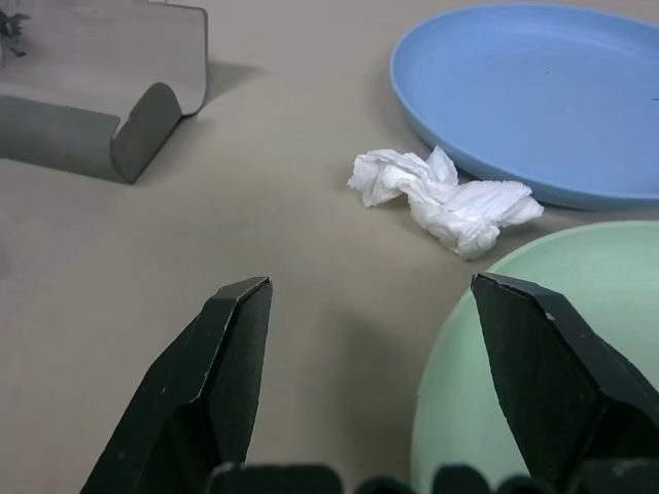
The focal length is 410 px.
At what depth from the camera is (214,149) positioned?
21.8 centimetres

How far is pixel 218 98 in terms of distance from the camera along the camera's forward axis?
248mm

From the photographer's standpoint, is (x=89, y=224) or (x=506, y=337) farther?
(x=89, y=224)

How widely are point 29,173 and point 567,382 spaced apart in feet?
0.789

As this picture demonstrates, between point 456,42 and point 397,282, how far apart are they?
0.190 meters

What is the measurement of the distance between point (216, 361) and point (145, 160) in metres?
0.167

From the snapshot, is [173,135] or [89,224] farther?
[173,135]

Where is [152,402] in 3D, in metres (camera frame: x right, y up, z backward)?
(-0.026, -0.024, -0.061)

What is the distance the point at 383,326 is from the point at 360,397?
0.096 feet

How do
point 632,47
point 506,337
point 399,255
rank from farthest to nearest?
point 632,47
point 399,255
point 506,337

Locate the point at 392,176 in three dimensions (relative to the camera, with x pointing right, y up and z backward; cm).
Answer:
(2.9, 2.9, -17.0)

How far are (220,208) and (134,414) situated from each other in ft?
0.453

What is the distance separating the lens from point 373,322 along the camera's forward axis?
152mm

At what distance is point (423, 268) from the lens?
6.72 inches

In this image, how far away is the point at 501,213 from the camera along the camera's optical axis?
15.3cm

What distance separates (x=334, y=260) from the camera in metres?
0.171

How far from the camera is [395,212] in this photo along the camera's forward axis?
19.0 cm

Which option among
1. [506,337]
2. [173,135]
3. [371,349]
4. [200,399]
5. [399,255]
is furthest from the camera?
[173,135]

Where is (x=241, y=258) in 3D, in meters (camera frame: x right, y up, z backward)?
(-0.034, -0.006, -0.170)

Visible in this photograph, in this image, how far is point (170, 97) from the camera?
21.4cm

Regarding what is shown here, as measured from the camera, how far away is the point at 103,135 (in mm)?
180

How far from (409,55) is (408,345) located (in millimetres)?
181
